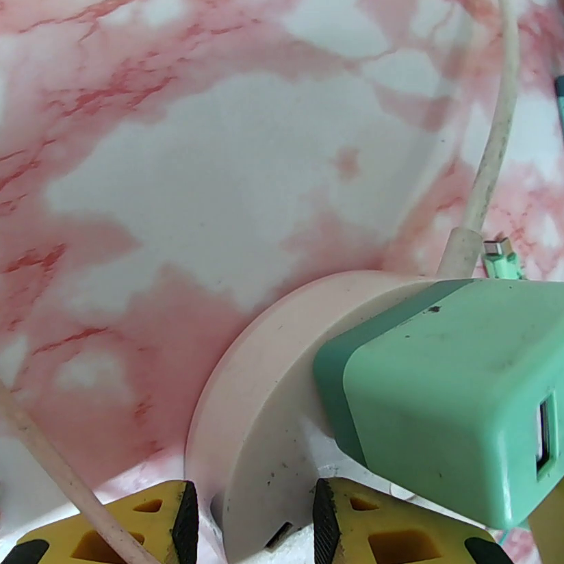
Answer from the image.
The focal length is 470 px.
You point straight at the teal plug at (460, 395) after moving 3 centimeters to the right and 4 centimeters up.
